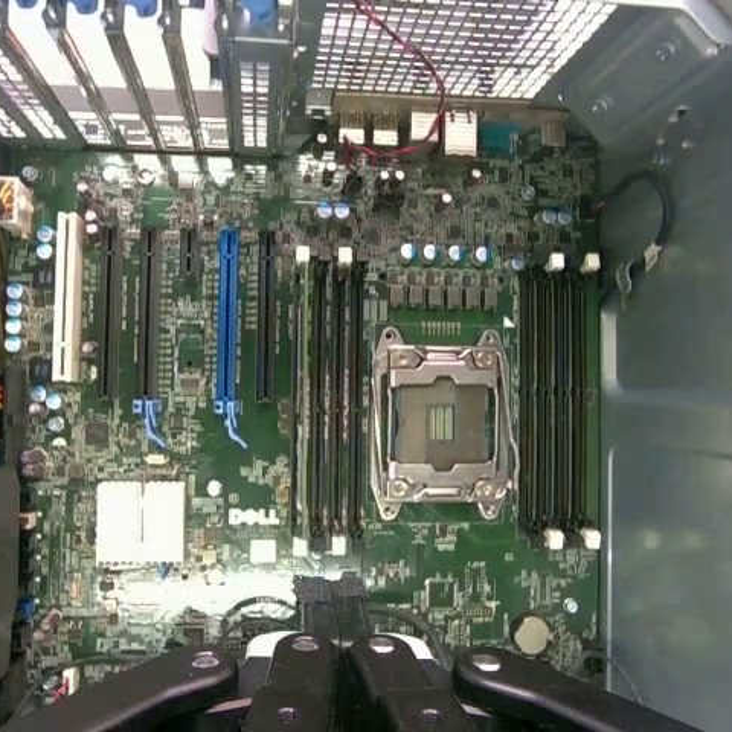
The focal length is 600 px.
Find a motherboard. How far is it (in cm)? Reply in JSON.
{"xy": [304, 365], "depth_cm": 32.7}
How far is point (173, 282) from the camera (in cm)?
32.4
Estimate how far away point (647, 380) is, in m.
0.305
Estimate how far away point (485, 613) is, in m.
0.331
